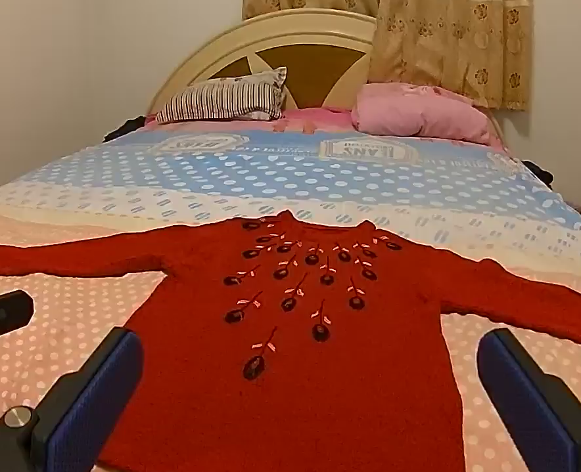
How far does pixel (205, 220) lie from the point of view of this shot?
The depth is 0.742 m.
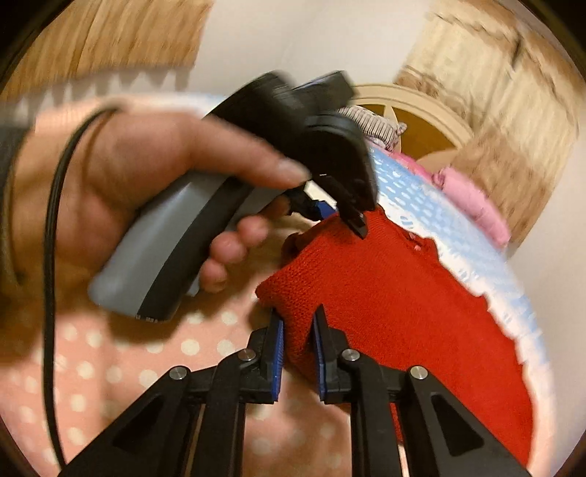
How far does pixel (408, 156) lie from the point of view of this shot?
The depth is 1.415 m.
